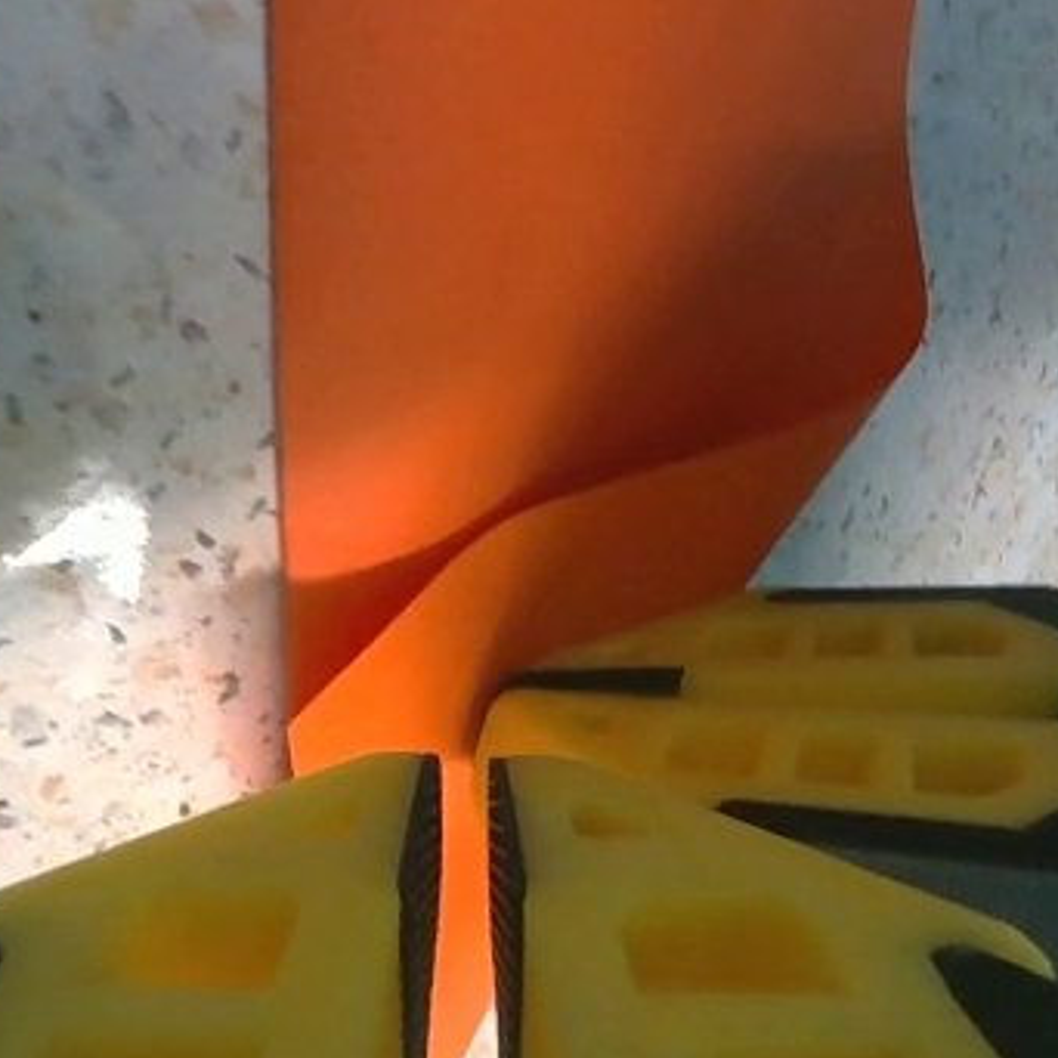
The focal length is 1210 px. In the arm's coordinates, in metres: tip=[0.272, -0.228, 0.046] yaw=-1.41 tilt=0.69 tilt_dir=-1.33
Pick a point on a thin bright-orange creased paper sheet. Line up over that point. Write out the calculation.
Thin bright-orange creased paper sheet: at (589, 88)
Where the gripper would land: (233, 596)
Offset right in the image: about 0.045 m
Offset up in the image: about 0.044 m
Image right, in the arm's axes = (cos(yaw), sin(yaw)) = (cos(-1.41), sin(-1.41)) = (0.160, -0.987)
Image up, in the arm's axes = (-sin(yaw), cos(yaw)) = (0.987, 0.160)
Move = offset right * image right + offset up * image up = 0.045 * (0.160, -0.987) + 0.044 * (0.987, 0.160) = (0.051, -0.037) m
Target = tip + move = (0.272, -0.228) + (0.051, -0.037) = (0.323, -0.265) m
Distance to move = sqrt(0.051^2 + (-0.037)^2) = 0.063 m
Lined up before the move (within 0.02 m)? 0.063 >= 0.02, so no
